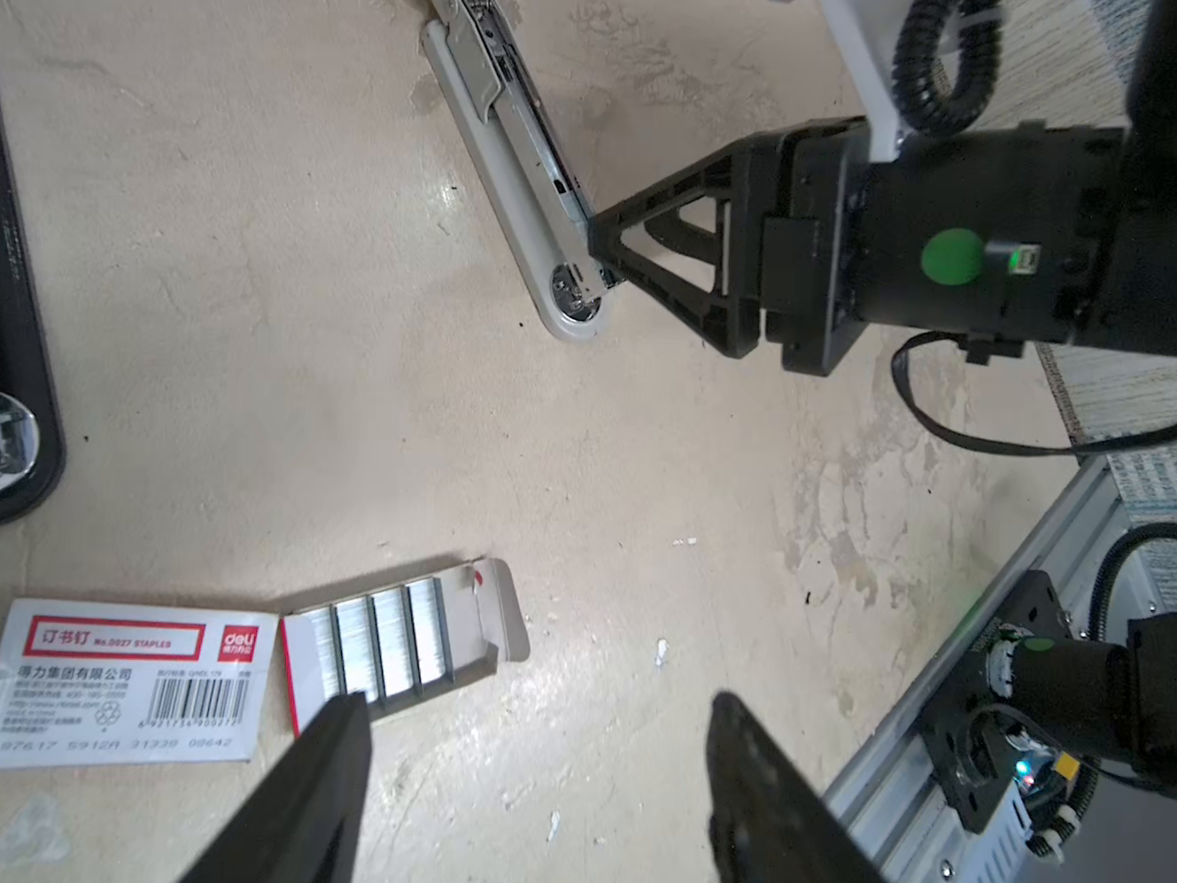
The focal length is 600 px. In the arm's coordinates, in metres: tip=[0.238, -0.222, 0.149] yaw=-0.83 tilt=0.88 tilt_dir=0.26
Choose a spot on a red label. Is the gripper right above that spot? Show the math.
Red label: at (240, 634)
Going straight down, the gripper lands at: (342, 649)
Error right in the image ~ -0.033 m
Error up in the image ~ 0.007 m
Image right, in the arm's axes = (cos(yaw), sin(yaw)) = (cos(-0.83), sin(-0.83)) = (0.675, -0.738)
Image up, in the arm's axes = (-sin(yaw), cos(yaw)) = (0.738, 0.675)
Move = error right * image right + error up * image up = -0.033 * (0.675, -0.738) + 0.007 * (0.738, 0.675) = (-0.017, 0.029) m
New position = tip + move = (0.238, -0.222) + (-0.017, 0.029) = (0.221, -0.193) m
Distance to move = sqrt((-0.017)**2 + 0.029**2) = 0.034 m
Lined up (within 0.02 m)? 0.034 >= 0.02, so no
